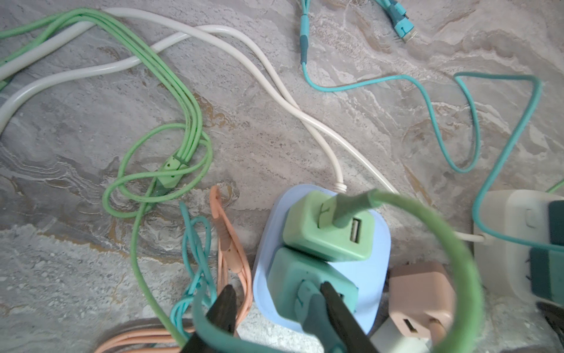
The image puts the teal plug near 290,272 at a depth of 9.9 cm.
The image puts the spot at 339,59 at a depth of 20.4 cm.
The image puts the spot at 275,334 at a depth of 16.4 cm.
